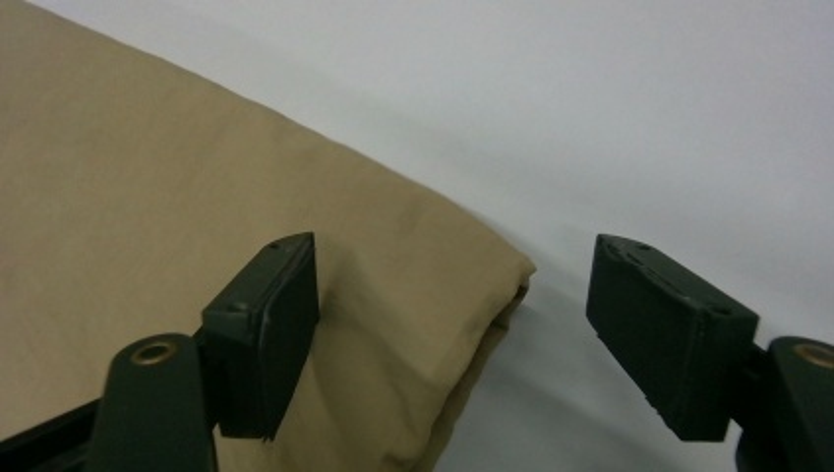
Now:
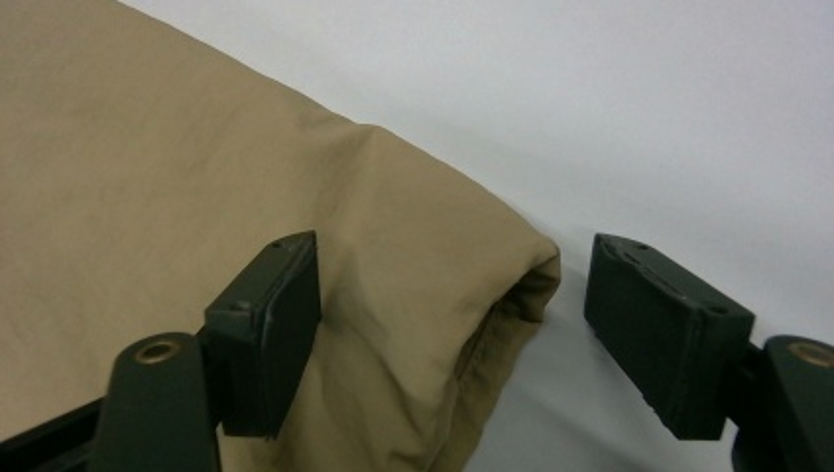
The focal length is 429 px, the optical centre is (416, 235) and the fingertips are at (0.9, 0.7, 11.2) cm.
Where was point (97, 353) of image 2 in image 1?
[96, 363]
